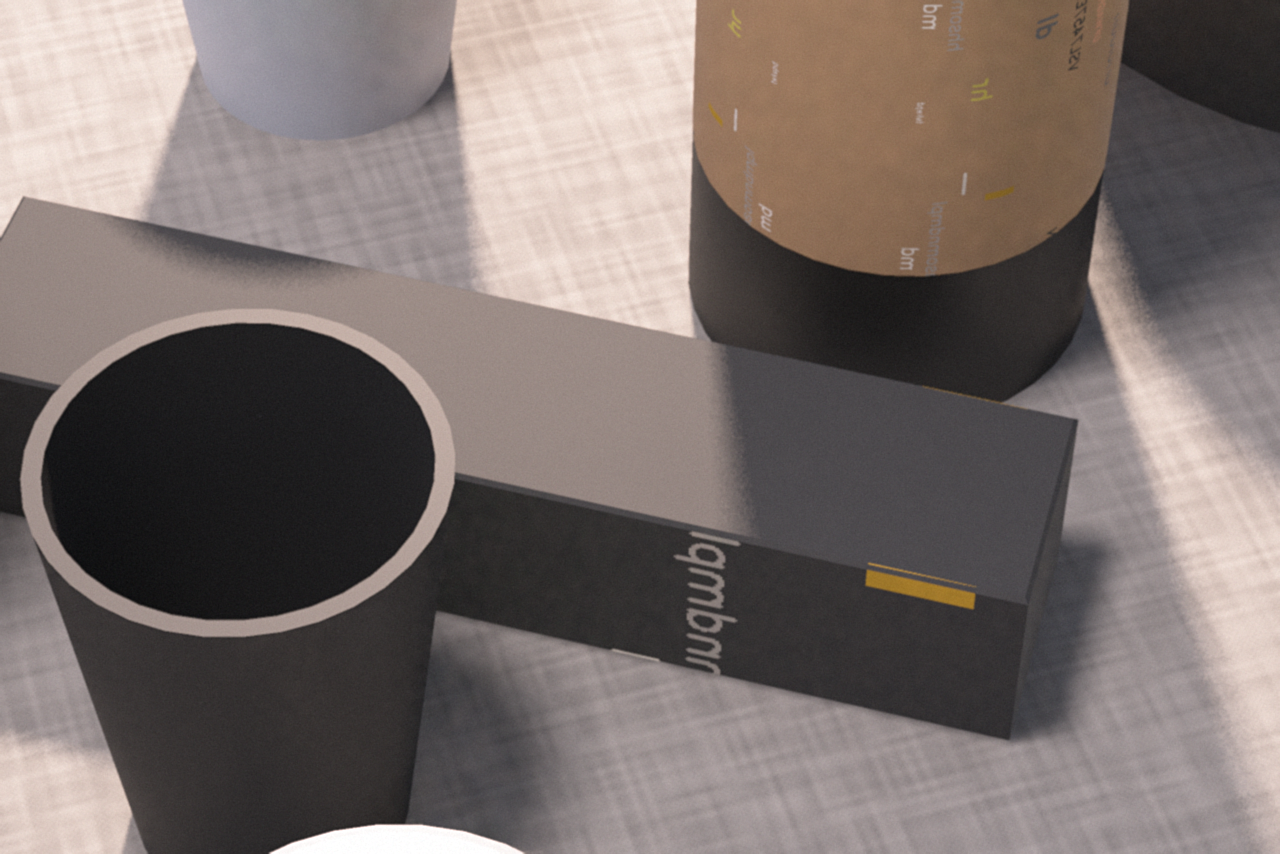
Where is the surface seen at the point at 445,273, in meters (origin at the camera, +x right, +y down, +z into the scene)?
(-0.037, -0.029, 0.732)

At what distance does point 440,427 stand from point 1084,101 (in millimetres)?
142

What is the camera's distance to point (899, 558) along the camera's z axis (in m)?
0.64

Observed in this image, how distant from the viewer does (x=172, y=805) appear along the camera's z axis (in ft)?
2.01

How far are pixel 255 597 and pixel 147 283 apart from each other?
66 mm

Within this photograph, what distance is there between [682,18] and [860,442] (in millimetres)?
155

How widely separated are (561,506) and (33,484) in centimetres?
10.1

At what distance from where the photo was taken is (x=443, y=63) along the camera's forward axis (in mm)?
762

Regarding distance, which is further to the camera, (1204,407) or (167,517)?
(1204,407)

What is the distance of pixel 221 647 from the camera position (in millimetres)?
566

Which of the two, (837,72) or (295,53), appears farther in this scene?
(295,53)

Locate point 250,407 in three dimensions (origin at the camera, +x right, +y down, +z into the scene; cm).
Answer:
(-6.3, -0.3, 61.7)

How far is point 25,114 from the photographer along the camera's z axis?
0.76 meters

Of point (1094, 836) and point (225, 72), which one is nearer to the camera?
point (1094, 836)

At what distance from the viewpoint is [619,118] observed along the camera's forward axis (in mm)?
761

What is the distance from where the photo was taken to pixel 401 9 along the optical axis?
732 mm

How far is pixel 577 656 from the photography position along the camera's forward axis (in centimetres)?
67.2

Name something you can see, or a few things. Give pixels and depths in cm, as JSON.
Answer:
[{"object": "cup", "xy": [242, 526], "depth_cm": 63.4}]
